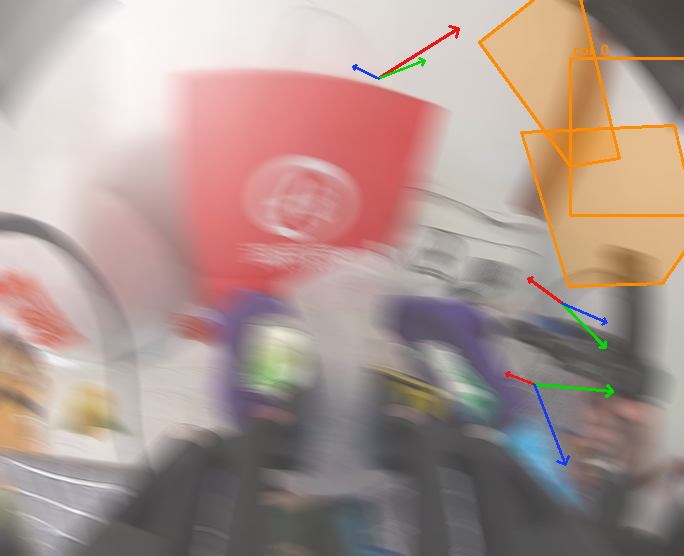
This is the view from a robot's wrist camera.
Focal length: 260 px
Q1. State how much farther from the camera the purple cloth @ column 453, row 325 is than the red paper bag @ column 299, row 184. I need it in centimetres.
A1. About 14.8 centimeters.

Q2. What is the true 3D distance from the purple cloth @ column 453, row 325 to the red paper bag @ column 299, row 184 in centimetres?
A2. Just about 28.9 centimeters.

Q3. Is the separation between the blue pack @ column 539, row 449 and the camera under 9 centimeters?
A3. no

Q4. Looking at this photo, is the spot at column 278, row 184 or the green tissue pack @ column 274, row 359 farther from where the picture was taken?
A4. The farther one is the green tissue pack @ column 274, row 359.

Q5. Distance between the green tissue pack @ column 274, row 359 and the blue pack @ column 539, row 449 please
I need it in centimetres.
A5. Straight line: 31.2 centimeters.

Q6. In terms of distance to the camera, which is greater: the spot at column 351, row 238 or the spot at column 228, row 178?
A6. The spot at column 351, row 238 sits farther back.

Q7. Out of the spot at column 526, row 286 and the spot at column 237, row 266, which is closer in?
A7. The spot at column 237, row 266 is closer.

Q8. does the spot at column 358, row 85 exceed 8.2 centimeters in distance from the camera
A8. yes

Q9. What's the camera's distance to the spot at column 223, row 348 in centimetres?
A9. Somewhere near 26.8 centimeters.

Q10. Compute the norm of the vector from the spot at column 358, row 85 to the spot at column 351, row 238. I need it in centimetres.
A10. Looks like 15.5 centimeters.

